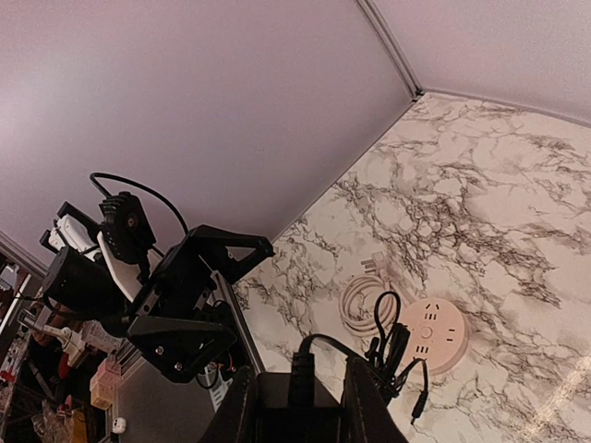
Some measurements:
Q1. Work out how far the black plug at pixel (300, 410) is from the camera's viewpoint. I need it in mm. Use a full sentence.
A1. Looking through the camera, the black plug at pixel (300, 410) is about 72mm away.

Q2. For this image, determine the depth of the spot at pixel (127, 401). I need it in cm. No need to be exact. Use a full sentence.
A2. Along the camera's viewing axis, the spot at pixel (127, 401) is 70cm out.

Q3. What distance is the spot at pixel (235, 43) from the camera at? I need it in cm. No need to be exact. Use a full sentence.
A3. The spot at pixel (235, 43) lies at roughly 61cm from the camera.

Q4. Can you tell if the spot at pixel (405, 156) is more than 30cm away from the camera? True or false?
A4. True

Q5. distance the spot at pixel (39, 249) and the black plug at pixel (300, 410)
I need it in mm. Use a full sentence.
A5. The Euclidean distance from the spot at pixel (39, 249) to the black plug at pixel (300, 410) measures 790mm.

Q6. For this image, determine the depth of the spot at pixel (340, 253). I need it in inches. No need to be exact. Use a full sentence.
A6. From where the picture was taken, the spot at pixel (340, 253) is about 23in away.

